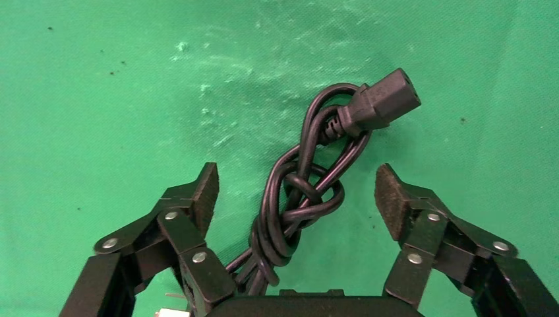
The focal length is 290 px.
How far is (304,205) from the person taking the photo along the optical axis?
0.164 metres

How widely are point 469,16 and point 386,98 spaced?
0.264 feet

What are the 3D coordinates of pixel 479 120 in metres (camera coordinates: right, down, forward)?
(0.127, -0.026, 0.181)

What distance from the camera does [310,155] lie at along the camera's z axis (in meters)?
0.165

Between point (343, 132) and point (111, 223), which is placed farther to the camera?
point (111, 223)

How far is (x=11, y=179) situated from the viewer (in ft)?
0.681

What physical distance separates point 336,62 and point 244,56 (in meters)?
0.057

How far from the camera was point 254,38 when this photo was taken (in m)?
0.175

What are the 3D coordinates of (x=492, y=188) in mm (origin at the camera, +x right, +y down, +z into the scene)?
(142, 18, 191)

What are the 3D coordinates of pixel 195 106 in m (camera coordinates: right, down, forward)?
(-0.055, -0.036, 0.187)

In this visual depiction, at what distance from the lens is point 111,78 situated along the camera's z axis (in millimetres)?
186

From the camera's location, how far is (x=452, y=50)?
17.2 centimetres

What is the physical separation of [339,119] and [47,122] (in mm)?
197

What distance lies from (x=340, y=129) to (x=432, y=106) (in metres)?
0.066

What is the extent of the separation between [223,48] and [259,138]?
0.060 meters

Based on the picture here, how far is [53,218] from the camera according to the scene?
213mm

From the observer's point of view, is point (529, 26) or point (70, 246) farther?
point (70, 246)

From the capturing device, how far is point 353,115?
157 mm

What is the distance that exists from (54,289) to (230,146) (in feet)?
0.623

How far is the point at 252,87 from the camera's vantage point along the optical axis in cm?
18.2
